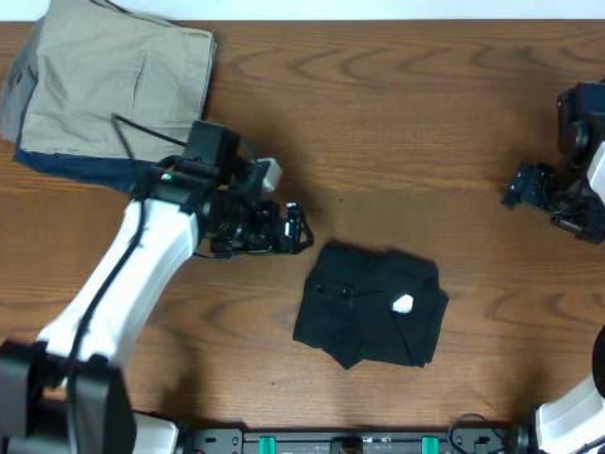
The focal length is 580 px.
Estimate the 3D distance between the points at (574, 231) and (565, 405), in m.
0.24
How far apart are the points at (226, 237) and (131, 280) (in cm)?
21.0
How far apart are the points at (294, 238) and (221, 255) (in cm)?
12.5
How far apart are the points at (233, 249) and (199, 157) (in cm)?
14.8
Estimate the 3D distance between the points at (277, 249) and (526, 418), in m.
0.38
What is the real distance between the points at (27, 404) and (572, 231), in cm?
66.5
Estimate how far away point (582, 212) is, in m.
0.76
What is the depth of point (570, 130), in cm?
62.1
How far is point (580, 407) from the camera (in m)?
0.58
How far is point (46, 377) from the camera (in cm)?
45.5
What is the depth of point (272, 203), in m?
0.71
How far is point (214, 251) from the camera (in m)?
0.75
